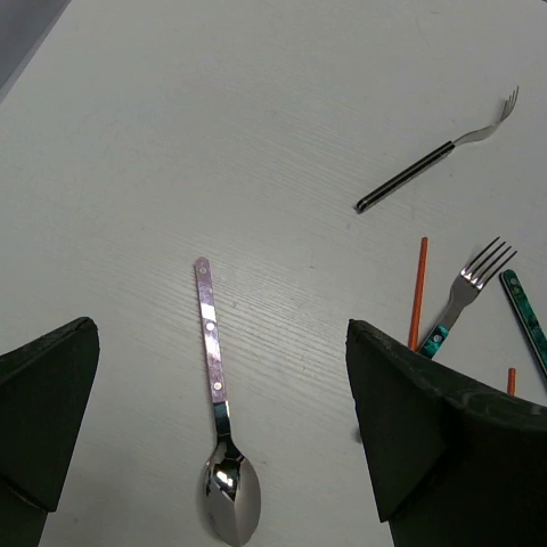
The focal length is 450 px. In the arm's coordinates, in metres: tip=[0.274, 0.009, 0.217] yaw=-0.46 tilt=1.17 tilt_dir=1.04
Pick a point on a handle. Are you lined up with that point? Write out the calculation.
Handle: pixel (367, 202)
Going straight down, the gripper lands at: (188, 373)
Gap right in the image ≈ 0.152 m
Gap up in the image ≈ 0.149 m
Image right, in the arm's axes = (cos(yaw), sin(yaw)) = (cos(-0.46), sin(-0.46)) = (0.896, -0.444)
Image up, in the arm's axes = (-sin(yaw), cos(yaw)) = (0.444, 0.896)
Move = gap right · image right + gap up · image up = 0.152 · (0.896, -0.444) + 0.149 · (0.444, 0.896) = (0.202, 0.066) m
Target = tip + move = (0.274, 0.009) + (0.202, 0.066) = (0.476, 0.075) m
Distance to move = √(0.202² + 0.066²) = 0.213 m
Lined up (within 0.02 m)? 0.213 ≥ 0.02, so no
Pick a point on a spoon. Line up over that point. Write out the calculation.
Spoon: pixel (230, 479)
Going straight down, the gripper lands at: (188, 373)
Gap right in the image ≈ 0.031 m
Gap up in the image ≈ -0.073 m
Image right, in the arm's axes = (cos(yaw), sin(yaw)) = (cos(-0.46), sin(-0.46)) = (0.896, -0.444)
Image up, in the arm's axes = (-sin(yaw), cos(yaw)) = (0.444, 0.896)
Move = gap right · image right + gap up · image up = 0.031 · (0.896, -0.444) + (-0.073) · (0.444, 0.896) = (-0.005, -0.079) m
Target = tip + move = (0.274, 0.009) + (-0.005, -0.079) = (0.269, -0.070) m
Distance to move = √((-0.005)² + (-0.079)²) = 0.079 m
Lined up to begin with (within 0.02 m)? 0.079 ≥ 0.02, so no
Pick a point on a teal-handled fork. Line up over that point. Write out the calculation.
Teal-handled fork: pixel (479, 272)
Going straight down, the gripper lands at: (188, 373)
Gap right in the image ≈ 0.256 m
Gap up in the image ≈ 0.090 m
Image right, in the arm's axes = (cos(yaw), sin(yaw)) = (cos(-0.46), sin(-0.46)) = (0.896, -0.444)
Image up, in the arm's axes = (-sin(yaw), cos(yaw)) = (0.444, 0.896)
Move = gap right · image right + gap up · image up = 0.256 · (0.896, -0.444) + 0.090 · (0.444, 0.896) = (0.269, -0.033) m
Target = tip + move = (0.274, 0.009) + (0.269, -0.033) = (0.543, -0.024) m
Distance to move = √(0.269² + (-0.033)²) = 0.271 m
Lined up to begin with (within 0.02 m)? 0.271 ≥ 0.02, so no
